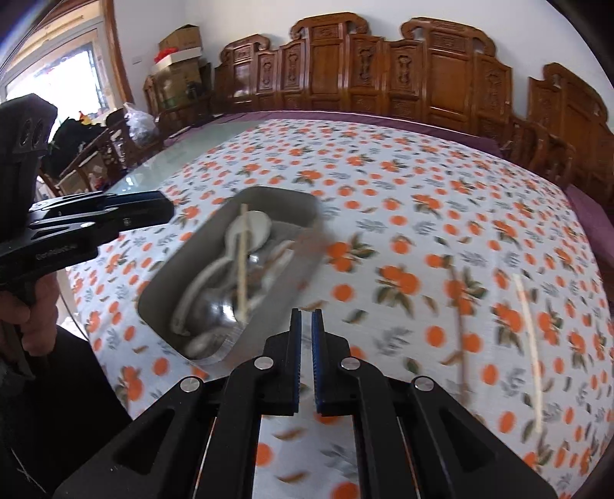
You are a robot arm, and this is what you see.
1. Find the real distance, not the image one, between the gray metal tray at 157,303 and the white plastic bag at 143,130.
1.929m.
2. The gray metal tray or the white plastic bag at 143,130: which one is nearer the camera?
The gray metal tray.
